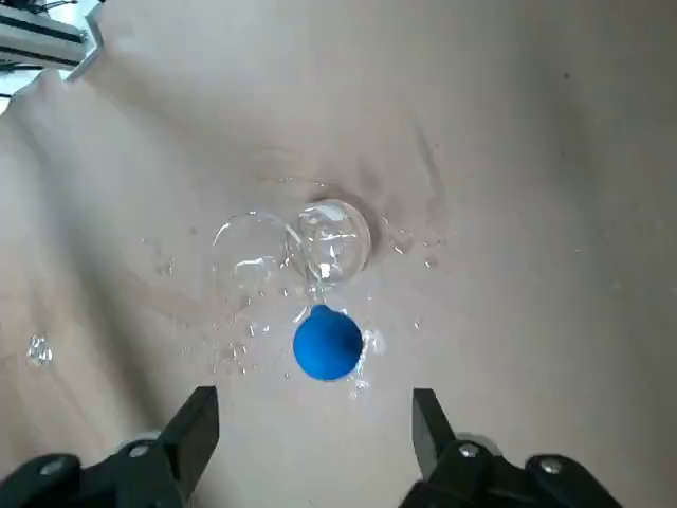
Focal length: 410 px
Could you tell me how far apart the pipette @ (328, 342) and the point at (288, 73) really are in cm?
29.6
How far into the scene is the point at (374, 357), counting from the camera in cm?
41.5
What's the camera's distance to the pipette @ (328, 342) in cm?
18.7
